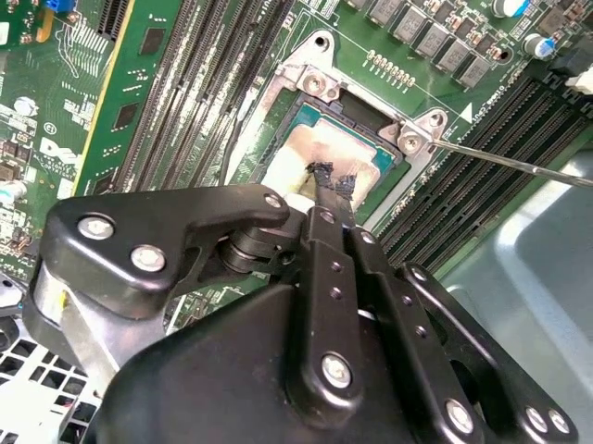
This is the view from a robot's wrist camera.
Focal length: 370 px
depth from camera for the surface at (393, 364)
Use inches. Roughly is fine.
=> 3 inches.
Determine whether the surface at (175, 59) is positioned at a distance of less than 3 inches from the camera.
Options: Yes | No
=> No
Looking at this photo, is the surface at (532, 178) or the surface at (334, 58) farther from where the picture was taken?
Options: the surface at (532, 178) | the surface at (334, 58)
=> the surface at (532, 178)
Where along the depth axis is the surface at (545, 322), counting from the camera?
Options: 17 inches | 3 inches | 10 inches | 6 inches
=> 6 inches
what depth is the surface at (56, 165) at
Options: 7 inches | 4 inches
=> 7 inches
